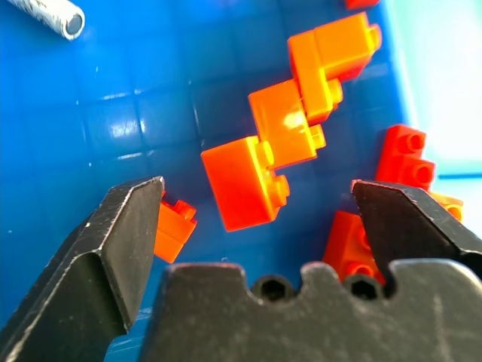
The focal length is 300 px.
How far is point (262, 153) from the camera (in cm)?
10.9
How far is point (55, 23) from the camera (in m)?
0.12
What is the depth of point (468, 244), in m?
0.06
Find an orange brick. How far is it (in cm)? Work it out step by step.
Location: (276, 107)
Opposite edges: (274, 85), (299, 161)
Apparent size = √((299 - 274)² + (161 - 85)²) = 80 px
Real size ≈ 3.1 cm
Depth = focal length · real size / apparent size = 300 · 3.1 / 80 = 11.6 cm
